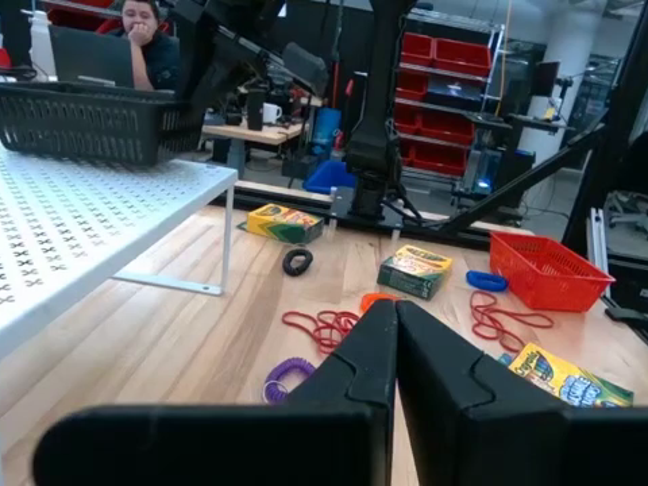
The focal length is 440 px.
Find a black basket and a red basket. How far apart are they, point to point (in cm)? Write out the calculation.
Black basket: pixel (62, 120), depth ≈ 34.2 cm
Red basket: pixel (558, 282), depth ≈ 55.2 cm
Difference in the image plane ≈ 50.9 cm
Depth difference = 55.2 - 34.2 = 21.0 cm
Distance = sqrt(difference in the image plane^2 + depth difference^2) = sqrt(50.9^2 + 21.0^2) = 55.1 cm
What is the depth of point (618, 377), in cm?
45.2
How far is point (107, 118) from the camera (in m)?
0.338
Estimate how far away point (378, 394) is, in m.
0.062
